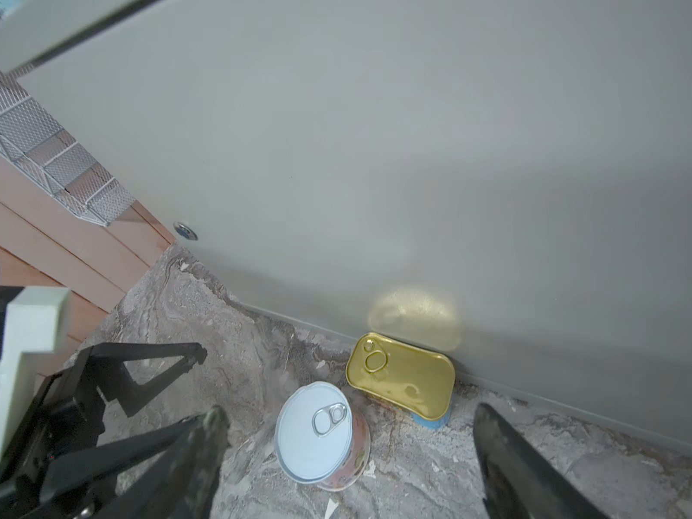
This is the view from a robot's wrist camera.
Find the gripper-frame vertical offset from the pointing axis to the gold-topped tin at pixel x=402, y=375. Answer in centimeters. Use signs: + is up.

-13.0

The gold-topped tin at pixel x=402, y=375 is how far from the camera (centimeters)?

27.2

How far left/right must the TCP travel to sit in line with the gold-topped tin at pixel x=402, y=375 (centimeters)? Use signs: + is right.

5.3

